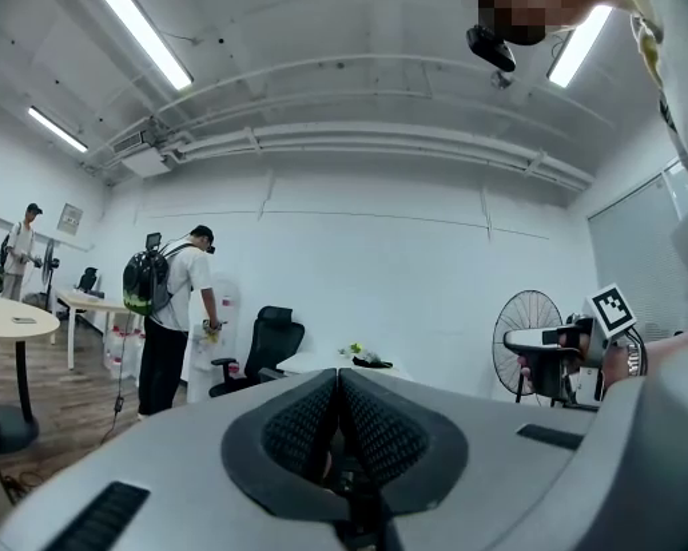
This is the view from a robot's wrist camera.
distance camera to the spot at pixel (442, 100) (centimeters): 192.3
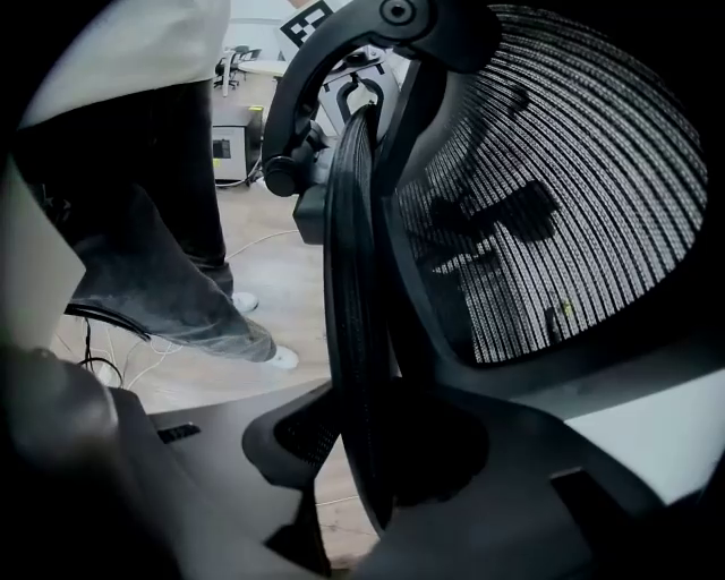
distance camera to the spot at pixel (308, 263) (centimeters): 123.3
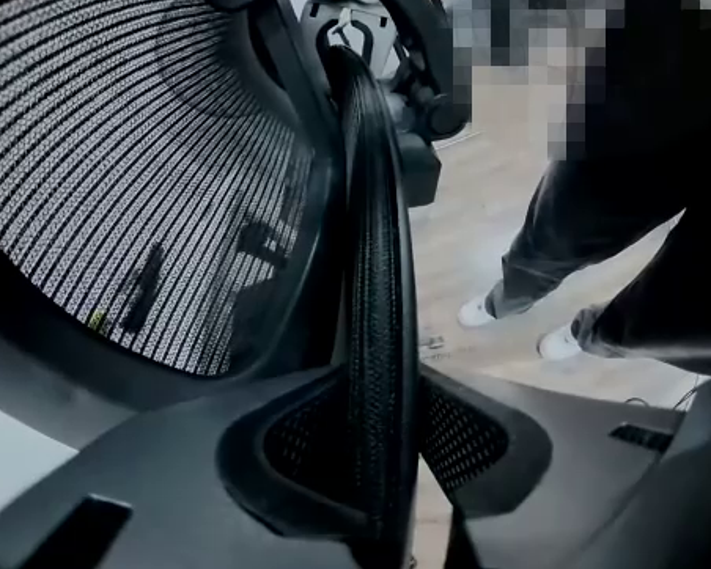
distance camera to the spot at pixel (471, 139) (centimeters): 130.1
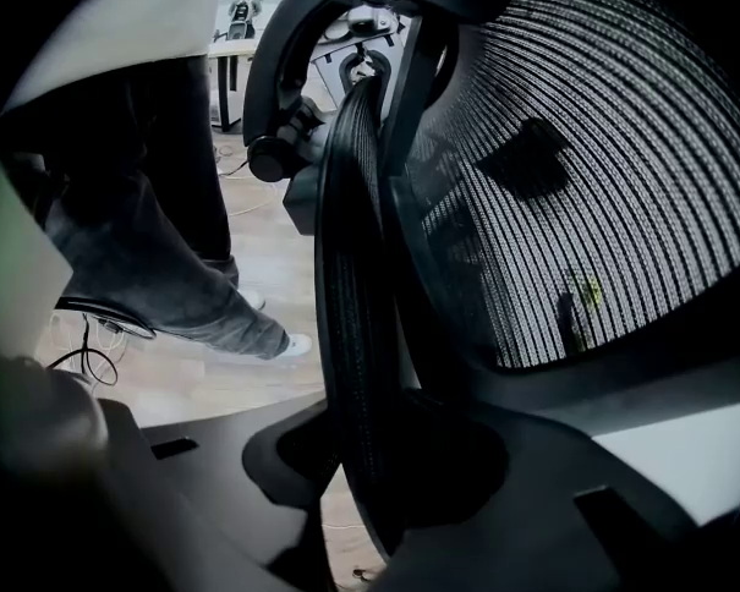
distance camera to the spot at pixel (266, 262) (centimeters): 109.1
